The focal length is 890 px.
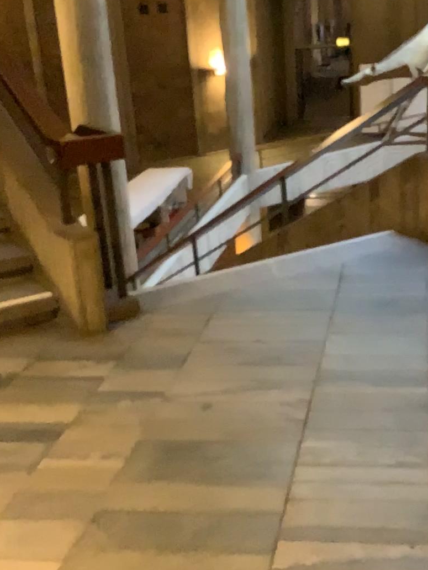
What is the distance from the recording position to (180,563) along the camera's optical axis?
252 centimetres

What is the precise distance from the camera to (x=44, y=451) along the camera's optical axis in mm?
3242

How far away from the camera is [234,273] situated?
4997 millimetres

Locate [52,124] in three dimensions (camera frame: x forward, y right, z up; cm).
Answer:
(447, -79, 79)

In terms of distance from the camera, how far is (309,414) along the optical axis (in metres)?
3.33

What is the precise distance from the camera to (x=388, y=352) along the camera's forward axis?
382 centimetres

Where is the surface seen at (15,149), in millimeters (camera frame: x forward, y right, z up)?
(4769, -1041, 712)

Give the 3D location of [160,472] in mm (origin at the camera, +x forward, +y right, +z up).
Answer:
(3026, -182, -638)

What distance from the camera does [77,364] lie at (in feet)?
13.1

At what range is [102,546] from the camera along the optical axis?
2.63 m

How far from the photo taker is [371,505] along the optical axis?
269 centimetres

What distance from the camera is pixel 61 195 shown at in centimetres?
456
